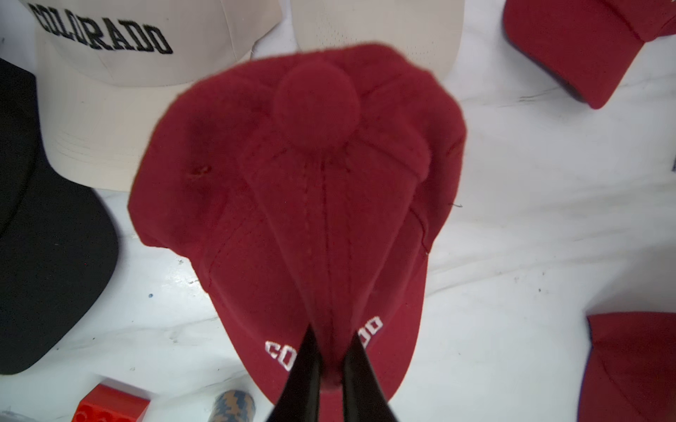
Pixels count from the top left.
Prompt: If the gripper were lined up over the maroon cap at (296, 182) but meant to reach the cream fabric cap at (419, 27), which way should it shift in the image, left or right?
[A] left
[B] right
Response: [B]

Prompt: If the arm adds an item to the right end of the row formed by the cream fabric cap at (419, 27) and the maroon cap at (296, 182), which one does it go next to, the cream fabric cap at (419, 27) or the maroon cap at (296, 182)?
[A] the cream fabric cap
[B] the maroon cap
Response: [A]

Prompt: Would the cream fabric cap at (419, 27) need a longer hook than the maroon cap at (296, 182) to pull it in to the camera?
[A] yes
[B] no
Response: [A]

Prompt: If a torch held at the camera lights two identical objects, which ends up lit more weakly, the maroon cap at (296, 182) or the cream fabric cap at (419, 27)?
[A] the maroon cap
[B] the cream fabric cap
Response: [B]

